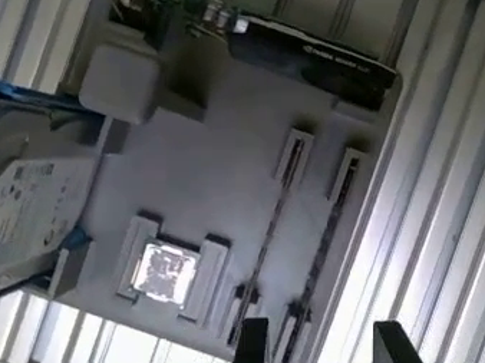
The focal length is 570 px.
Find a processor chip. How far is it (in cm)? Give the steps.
Location: (164, 273)
Endpoints: (155, 299), (175, 246)
Apparent size = sqrt((175 - 155)**2 + (299 - 246)**2) = 57 px
True size ~ 3.7 cm
Depth = focal length * true size / apparent size = 570 * 3.7 / 57 = 37.0 cm
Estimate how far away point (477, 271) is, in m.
0.38
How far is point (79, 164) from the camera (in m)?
0.34
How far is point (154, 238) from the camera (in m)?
0.36
